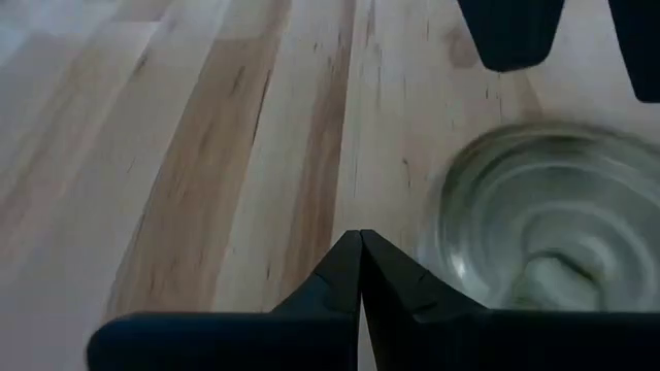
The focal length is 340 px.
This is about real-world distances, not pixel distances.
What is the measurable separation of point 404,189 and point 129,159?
0.449ft

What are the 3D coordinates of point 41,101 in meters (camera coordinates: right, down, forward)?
(-0.169, -0.051, 0.193)

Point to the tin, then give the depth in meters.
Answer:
[546, 247], 0.131 meters

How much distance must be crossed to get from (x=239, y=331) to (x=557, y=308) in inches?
5.05

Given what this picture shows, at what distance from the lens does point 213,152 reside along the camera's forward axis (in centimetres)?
16.7

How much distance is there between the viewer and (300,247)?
0.139 metres

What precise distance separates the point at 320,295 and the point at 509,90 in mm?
165

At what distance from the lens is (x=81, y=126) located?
0.593 feet

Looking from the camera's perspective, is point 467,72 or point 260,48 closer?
point 467,72

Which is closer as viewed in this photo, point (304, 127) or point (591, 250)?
point (591, 250)

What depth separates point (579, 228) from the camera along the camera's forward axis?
0.133 m

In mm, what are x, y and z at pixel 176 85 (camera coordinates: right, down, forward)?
(-90, -60, 192)

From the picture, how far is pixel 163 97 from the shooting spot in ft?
0.617

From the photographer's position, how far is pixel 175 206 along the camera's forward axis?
0.152 meters

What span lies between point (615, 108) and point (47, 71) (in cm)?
32.3

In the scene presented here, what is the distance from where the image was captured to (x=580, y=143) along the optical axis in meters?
0.151

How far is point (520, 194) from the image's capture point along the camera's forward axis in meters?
0.141
